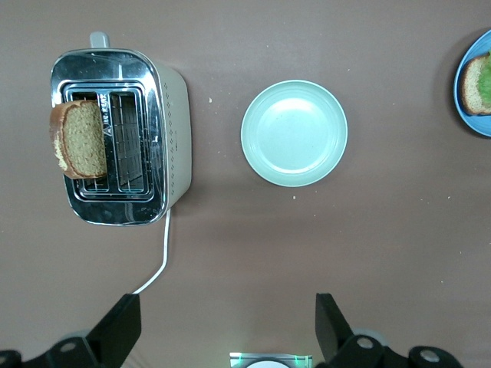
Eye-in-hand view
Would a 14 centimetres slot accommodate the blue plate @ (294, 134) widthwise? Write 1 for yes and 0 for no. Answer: 0
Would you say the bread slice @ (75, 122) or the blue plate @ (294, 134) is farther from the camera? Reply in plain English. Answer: Comparing the bread slice @ (75, 122) with the blue plate @ (294, 134), the object at greater depth is the blue plate.
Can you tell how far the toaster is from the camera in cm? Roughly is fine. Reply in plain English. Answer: The range from the camera to the toaster is 40 centimetres.
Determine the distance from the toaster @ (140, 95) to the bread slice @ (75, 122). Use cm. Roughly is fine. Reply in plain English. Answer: Measured point to point, the toaster @ (140, 95) and the bread slice @ (75, 122) are 9 centimetres apart.
